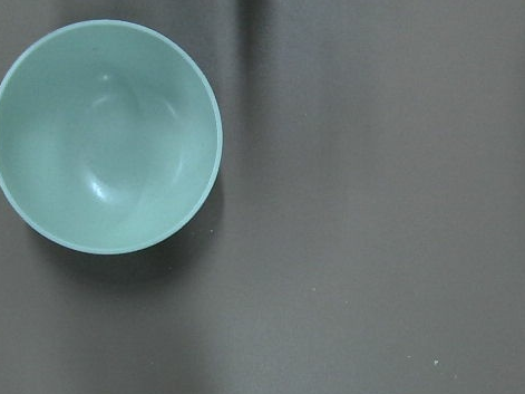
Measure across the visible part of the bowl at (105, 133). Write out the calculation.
Physical size ≈ 13.6 cm
Edge pixels: (105, 20), (105, 253)
Size in the image = 253 - 20 = 233 px
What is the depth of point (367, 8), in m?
0.355
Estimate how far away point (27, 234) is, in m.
0.357
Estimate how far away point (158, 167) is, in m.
0.353
